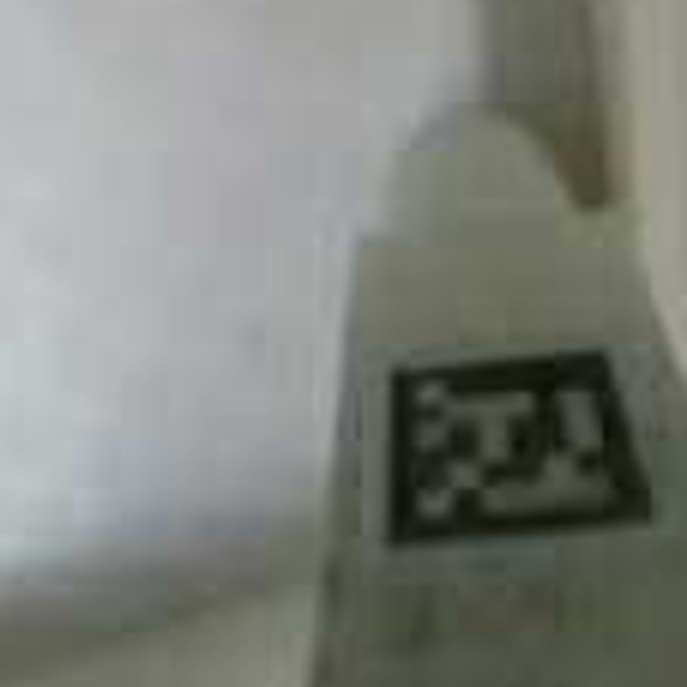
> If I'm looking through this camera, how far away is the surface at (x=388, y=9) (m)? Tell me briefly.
Close to 0.132 m.
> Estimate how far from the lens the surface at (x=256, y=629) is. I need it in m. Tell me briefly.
Roughly 0.143 m.
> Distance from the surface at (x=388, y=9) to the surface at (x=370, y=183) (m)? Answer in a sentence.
The distance is about 0.014 m.
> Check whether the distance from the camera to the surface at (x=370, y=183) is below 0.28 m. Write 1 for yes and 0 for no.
1
